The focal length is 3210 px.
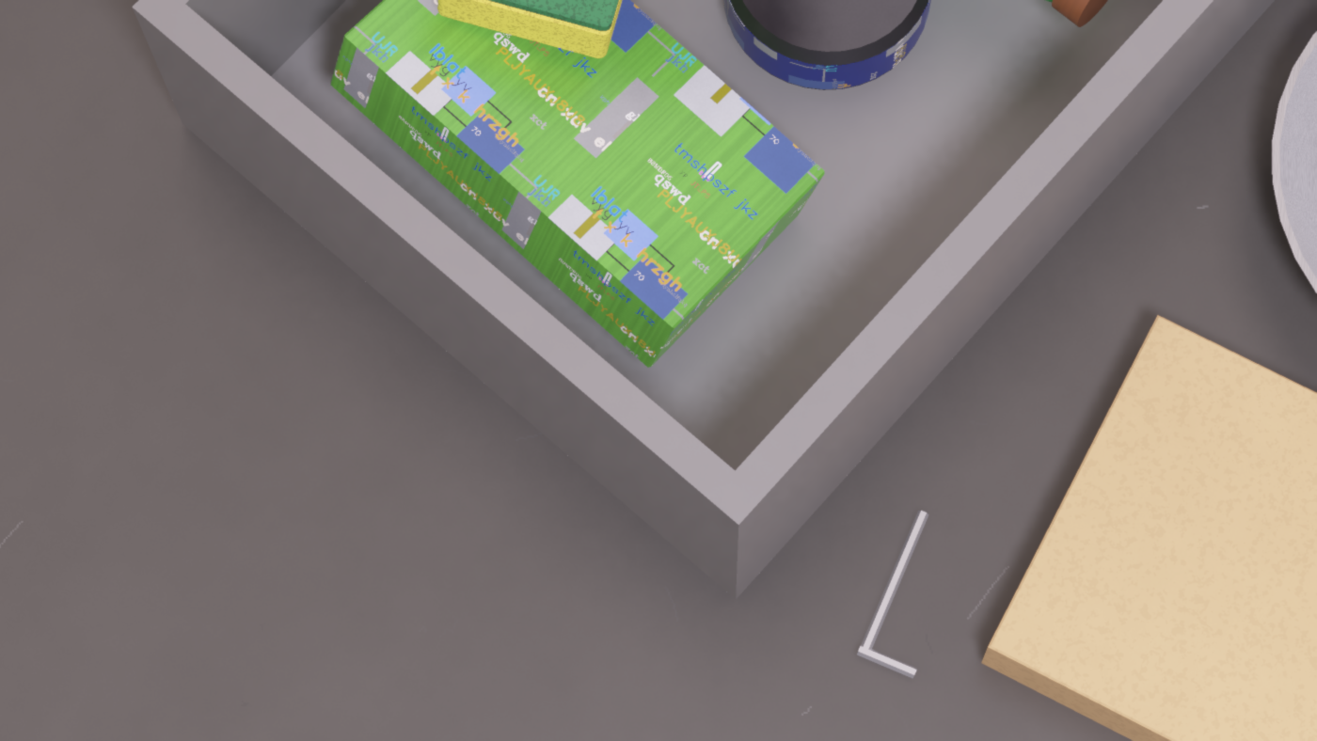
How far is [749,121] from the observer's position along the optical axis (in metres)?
1.253

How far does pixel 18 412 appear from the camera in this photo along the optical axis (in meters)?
1.275

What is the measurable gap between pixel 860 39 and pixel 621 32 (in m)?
0.097

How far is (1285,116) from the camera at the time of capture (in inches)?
49.49

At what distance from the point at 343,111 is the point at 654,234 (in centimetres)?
16.0

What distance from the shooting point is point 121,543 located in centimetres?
125.9

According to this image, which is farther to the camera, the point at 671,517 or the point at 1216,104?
the point at 1216,104

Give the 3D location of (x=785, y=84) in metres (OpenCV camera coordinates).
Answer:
(0.052, -0.117, 1.308)

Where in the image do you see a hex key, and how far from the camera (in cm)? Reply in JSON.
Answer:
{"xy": [887, 602], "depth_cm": 124.4}

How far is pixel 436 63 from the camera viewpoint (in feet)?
4.040

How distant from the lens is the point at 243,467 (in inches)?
49.89

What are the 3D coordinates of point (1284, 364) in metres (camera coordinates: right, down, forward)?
(0.248, -0.002, 1.273)

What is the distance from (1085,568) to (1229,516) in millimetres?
59

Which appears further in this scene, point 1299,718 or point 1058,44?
point 1058,44

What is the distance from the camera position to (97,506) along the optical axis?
49.74 inches

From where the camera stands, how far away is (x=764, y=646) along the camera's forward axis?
48.96 inches

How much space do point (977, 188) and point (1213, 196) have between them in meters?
0.095
